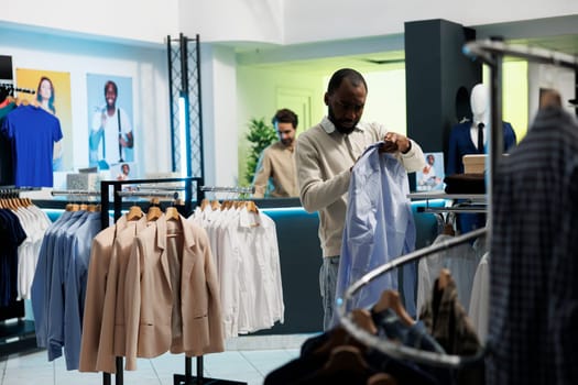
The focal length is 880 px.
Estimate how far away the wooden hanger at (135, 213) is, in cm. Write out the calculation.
Edge pixels: (126, 214), (144, 214)
Physical size ≈ 9.1 cm
Apparent size = 144 − 126 = 18 px
Depth = focal length × physical size ÷ apparent size = 880 × 9.1 ÷ 18 = 444.9 cm
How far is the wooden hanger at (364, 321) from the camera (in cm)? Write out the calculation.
Edge pixels: (351, 314), (376, 329)
Physical size ≈ 7.2 cm
Apparent size = √((376 − 351)² + (329 − 314)²) = 29 px
Depth = focal length × physical size ÷ apparent size = 880 × 7.2 ÷ 29 = 218.5 cm
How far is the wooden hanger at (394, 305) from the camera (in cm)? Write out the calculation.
Edge pixels: (373, 306), (414, 322)
Physical size ≈ 11.7 cm
Apparent size = √((414 − 373)² + (322 − 306)²) = 44 px
Depth = focal length × physical size ÷ apparent size = 880 × 11.7 ÷ 44 = 234.0 cm
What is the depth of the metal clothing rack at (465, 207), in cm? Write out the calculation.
Edge pixels: (410, 198), (488, 199)
Physical size ≈ 35.3 cm
Apparent size = √((488 − 410)² + (199 − 198)²) = 78 px
Depth = focal length × physical size ÷ apparent size = 880 × 35.3 ÷ 78 = 398.3 cm
